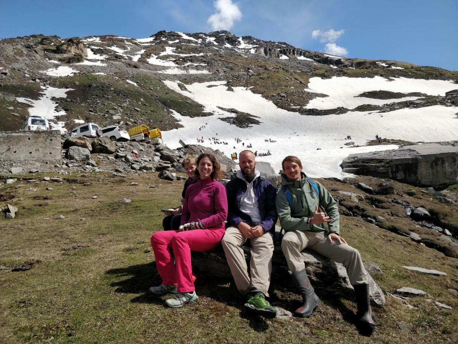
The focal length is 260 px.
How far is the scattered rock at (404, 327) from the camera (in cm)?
402.0
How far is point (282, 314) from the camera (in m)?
4.035
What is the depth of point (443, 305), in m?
4.859
